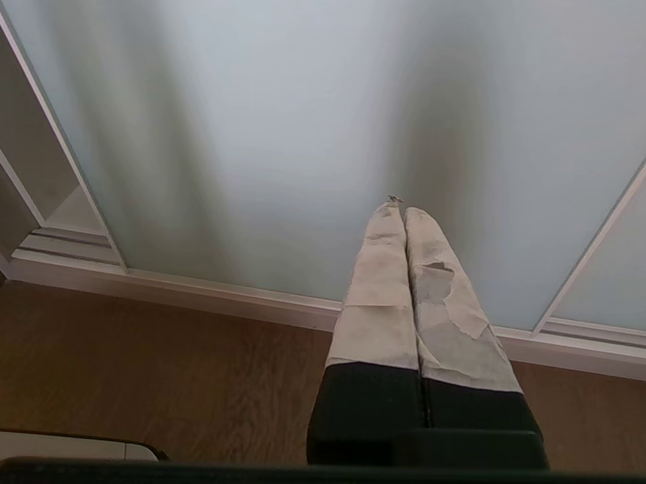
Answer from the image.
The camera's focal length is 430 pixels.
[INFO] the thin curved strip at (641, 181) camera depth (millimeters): 507
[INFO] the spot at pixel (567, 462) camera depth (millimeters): 741
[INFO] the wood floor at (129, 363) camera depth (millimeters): 842
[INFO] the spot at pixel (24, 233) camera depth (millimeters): 942
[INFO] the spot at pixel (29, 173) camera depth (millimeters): 909
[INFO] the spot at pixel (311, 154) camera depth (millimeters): 597
